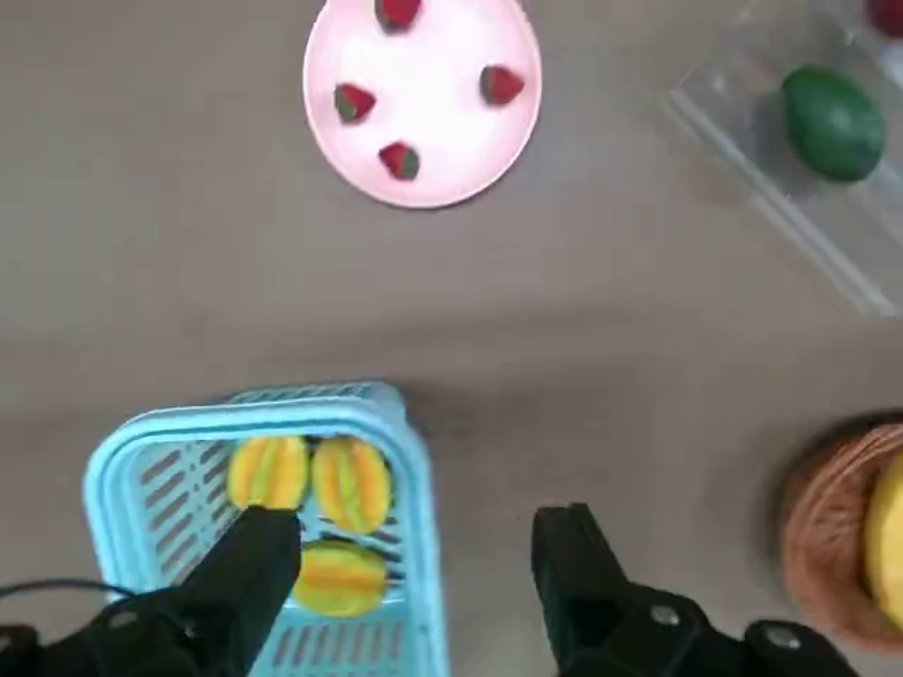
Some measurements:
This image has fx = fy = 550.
How long is the avocado at its longest point?
Options: 20 centimeters | 9 centimeters
9 centimeters

Estimate how far the basket @ (158, 507) lies from the avocado @ (835, 126) in the physical scene.
Options: 59 centimeters | 117 centimeters
59 centimeters

